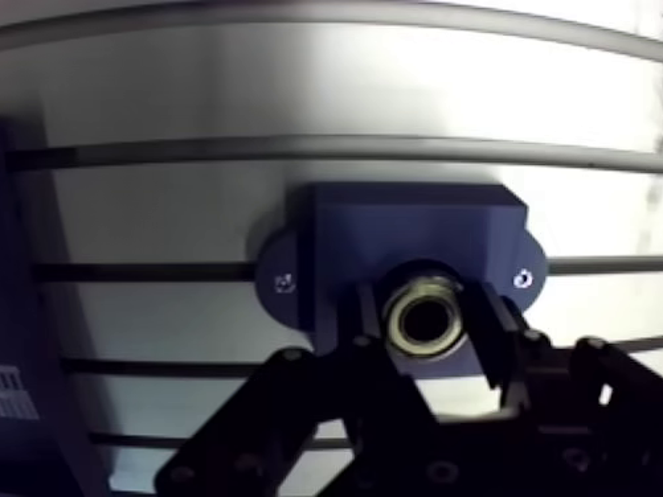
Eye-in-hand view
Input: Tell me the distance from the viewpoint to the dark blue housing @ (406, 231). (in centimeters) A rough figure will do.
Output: I'd estimate 17 centimeters.
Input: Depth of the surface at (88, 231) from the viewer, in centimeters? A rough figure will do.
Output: That's 19 centimeters.
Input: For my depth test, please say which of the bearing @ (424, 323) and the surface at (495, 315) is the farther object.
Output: That would be the bearing @ (424, 323).
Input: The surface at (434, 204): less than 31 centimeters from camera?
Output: Yes
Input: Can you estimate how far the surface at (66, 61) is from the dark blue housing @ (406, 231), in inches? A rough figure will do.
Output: Approximately 5 inches.
